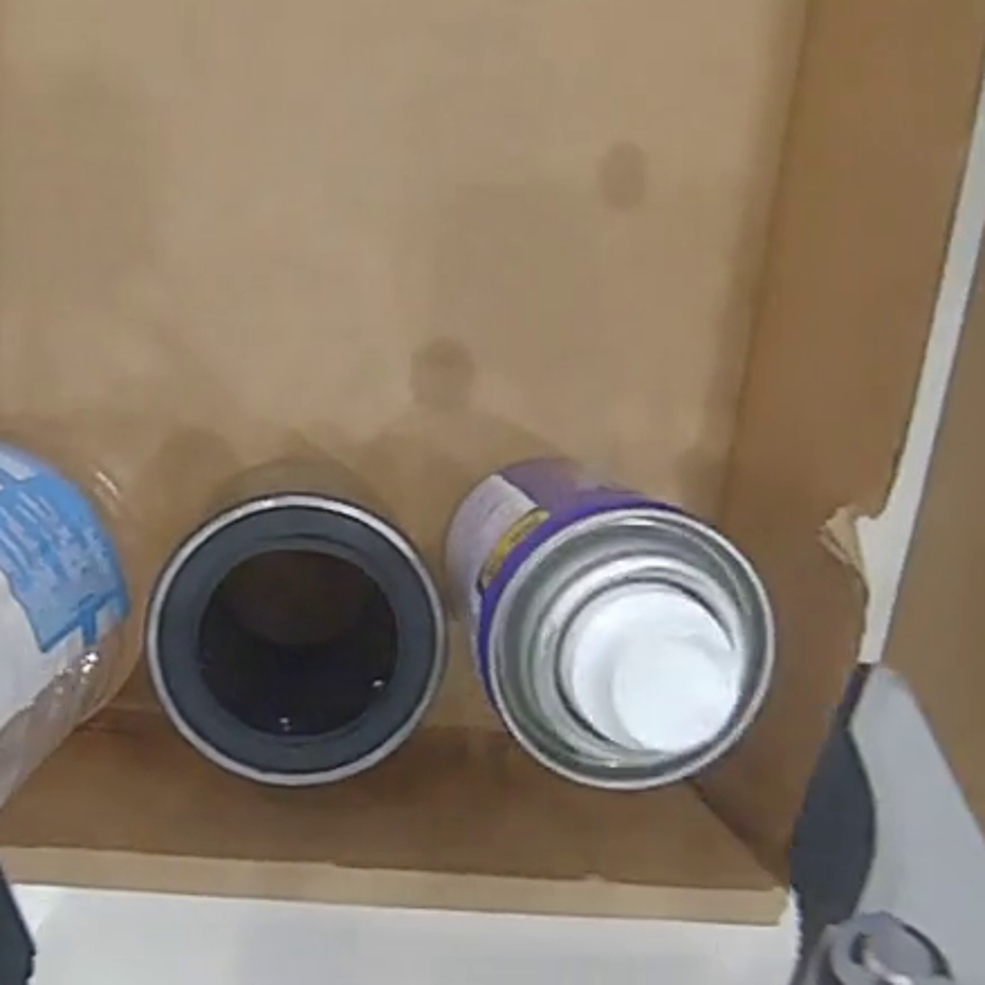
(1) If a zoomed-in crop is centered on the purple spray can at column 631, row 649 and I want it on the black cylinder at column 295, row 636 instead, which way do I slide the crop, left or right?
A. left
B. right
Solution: A
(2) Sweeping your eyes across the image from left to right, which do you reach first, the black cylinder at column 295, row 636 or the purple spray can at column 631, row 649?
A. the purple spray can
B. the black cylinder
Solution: B
